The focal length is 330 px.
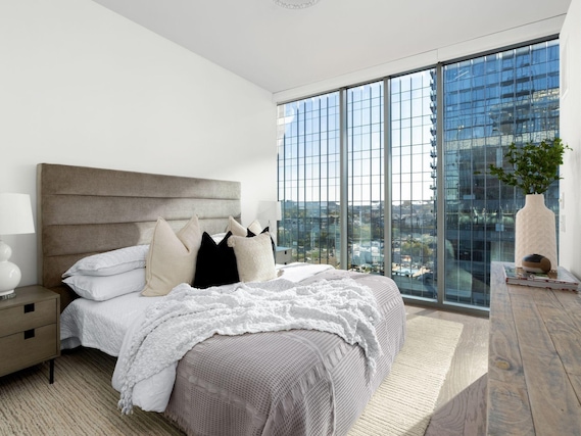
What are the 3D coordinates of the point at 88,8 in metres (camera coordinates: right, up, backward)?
(-1.62, 1.67, -2.58)

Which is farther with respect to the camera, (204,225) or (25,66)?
(204,225)

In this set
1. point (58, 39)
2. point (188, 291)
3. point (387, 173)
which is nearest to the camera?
point (188, 291)

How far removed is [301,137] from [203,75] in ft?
5.04

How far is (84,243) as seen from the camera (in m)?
2.43

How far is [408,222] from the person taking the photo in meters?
3.76

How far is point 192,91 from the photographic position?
344 centimetres

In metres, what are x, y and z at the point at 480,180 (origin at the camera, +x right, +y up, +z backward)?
(1.95, 0.39, -3.37)

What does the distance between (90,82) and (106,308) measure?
182cm

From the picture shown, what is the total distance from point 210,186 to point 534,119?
324 centimetres

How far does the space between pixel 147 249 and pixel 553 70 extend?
12.8 feet

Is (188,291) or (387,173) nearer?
(188,291)

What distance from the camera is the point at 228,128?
390 cm

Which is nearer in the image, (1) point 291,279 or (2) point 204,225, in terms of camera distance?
(1) point 291,279

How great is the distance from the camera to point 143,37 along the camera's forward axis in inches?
117

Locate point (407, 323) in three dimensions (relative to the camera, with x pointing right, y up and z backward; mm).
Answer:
(1115, -999, -3106)

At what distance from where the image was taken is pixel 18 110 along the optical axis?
224 centimetres

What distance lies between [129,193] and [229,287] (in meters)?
1.26

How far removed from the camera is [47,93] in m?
2.37

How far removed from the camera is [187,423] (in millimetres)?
1404

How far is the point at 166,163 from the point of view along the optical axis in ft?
10.5

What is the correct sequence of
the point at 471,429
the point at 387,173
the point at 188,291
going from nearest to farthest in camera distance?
the point at 471,429, the point at 188,291, the point at 387,173

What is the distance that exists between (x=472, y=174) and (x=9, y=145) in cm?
399
